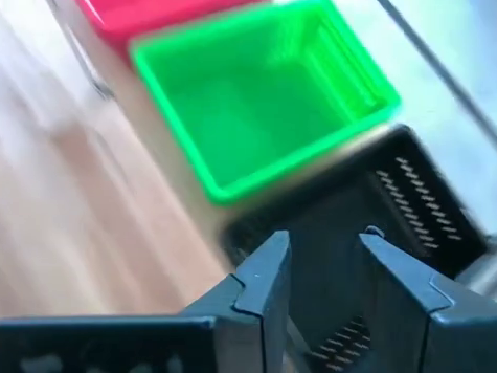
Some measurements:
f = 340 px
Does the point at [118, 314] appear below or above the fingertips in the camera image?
Below

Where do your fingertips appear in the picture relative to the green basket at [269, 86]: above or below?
Below

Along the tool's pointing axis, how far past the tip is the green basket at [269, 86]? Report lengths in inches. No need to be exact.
About 9 in

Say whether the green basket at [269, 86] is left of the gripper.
Yes

